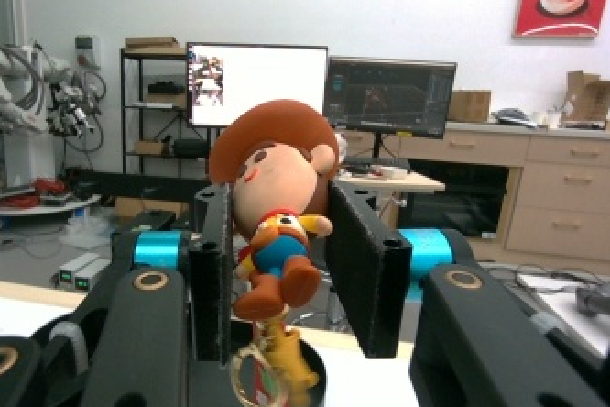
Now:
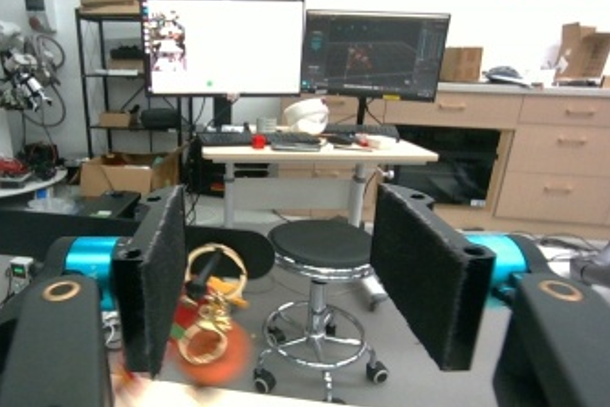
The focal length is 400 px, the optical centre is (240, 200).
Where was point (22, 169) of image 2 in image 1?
[64, 189]
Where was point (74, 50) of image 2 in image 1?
[116, 84]
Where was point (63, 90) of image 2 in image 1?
[103, 120]
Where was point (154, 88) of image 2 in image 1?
[194, 120]
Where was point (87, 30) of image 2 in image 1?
[128, 67]
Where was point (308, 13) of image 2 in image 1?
[331, 60]
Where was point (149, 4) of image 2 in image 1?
[194, 50]
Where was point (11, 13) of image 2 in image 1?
[63, 51]
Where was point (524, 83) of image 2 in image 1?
[531, 124]
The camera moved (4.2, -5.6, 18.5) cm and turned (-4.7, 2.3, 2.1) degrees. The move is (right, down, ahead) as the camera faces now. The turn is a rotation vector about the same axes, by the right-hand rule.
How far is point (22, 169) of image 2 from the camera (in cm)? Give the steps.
In image 1: (64, 189)
Lens distortion: small
Corrected for the turn = (64, 189) rotated by (4.7, -2.3, -2.1) degrees = (43, 162)
Disparity in x = 43 − 22 = 21 px
Pixels from centre = 43 − 240 = -197 px
Depth = (focal length × move right − pixels from centre × move ahead) / disparity = (400 × 4.2 − (-197) × 18.5) / 21 = (1680 − (-3644.5)) / 21 = 5324.5 / 21 = 253.5 cm
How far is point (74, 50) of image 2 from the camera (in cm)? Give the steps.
In image 1: (116, 84)
Lens distortion: small
Corrected for the turn = (116, 84) rotated by (4.7, -2.3, -2.1) degrees = (89, 51)
Disparity in x = 89 − 74 = 15 px
Pixels from centre = 89 − 240 = -151 px
Depth = (focal length × move right − pixels from centre × move ahead) / disparity = (400 × 4.2 − (-151) × 18.5) / 15 = (1680 − (-2793.5)) / 15 = 4473.5 / 15 = 298.2 cm
